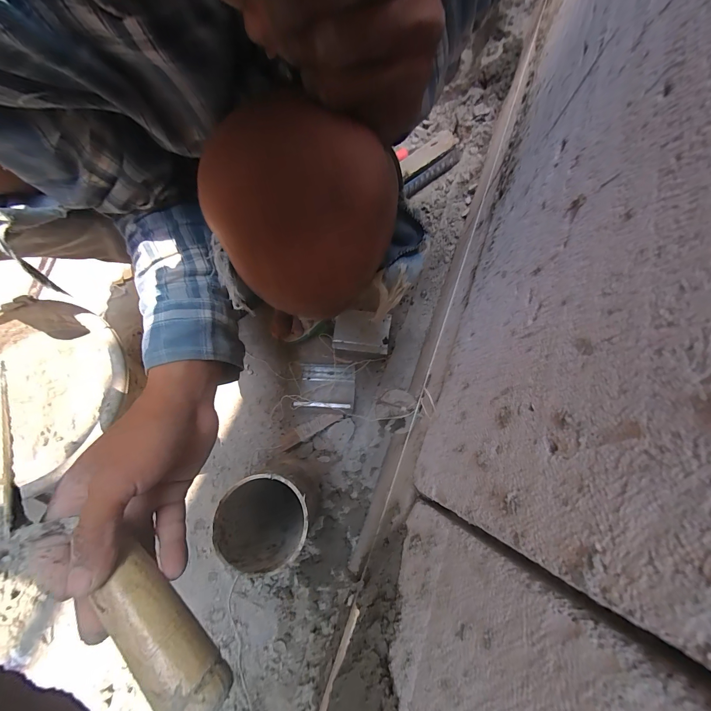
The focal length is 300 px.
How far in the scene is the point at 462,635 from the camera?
3.56 inches

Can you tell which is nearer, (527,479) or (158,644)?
(527,479)

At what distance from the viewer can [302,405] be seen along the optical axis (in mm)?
460

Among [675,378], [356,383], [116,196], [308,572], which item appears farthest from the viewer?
[356,383]

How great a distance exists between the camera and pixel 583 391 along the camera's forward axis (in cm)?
7.5

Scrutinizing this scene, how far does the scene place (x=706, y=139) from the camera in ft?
0.216

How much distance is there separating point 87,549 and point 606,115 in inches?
12.68

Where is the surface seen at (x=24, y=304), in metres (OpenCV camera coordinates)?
(-0.412, -0.064, 0.375)

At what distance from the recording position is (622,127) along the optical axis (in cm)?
10.5

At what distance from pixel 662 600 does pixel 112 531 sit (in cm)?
23.3

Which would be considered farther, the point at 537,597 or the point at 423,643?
the point at 423,643

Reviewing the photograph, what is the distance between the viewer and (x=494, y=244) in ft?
0.771

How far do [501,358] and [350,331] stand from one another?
0.386 m

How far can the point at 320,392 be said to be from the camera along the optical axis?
0.507 metres

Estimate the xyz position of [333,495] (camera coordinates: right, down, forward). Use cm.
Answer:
(-3.0, 19.0, 40.9)

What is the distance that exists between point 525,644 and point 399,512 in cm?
16.9

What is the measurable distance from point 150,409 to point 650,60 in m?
0.299

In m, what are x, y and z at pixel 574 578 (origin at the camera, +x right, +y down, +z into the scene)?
(0.043, 0.043, 0.059)

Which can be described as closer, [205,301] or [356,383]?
[205,301]

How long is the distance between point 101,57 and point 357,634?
352mm

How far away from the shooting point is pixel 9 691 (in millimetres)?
800

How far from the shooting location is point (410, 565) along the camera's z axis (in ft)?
0.508

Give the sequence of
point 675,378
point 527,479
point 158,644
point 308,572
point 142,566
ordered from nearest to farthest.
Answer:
point 675,378, point 527,479, point 158,644, point 142,566, point 308,572
